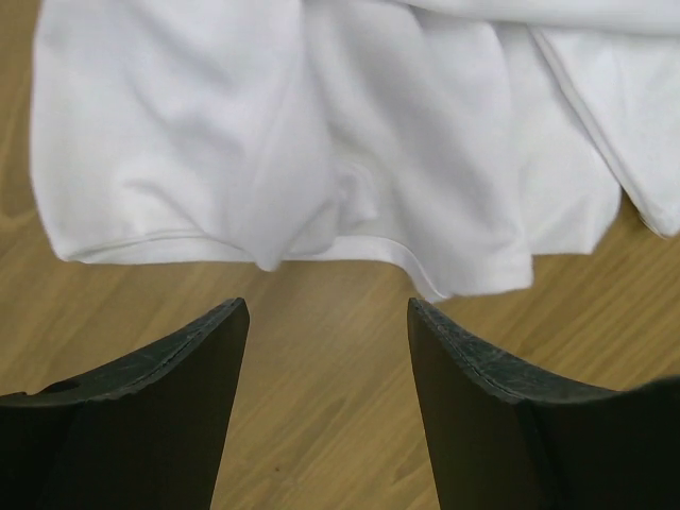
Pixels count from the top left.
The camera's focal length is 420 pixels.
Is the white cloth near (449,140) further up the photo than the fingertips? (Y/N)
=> Y
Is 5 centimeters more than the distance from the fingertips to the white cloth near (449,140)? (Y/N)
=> N
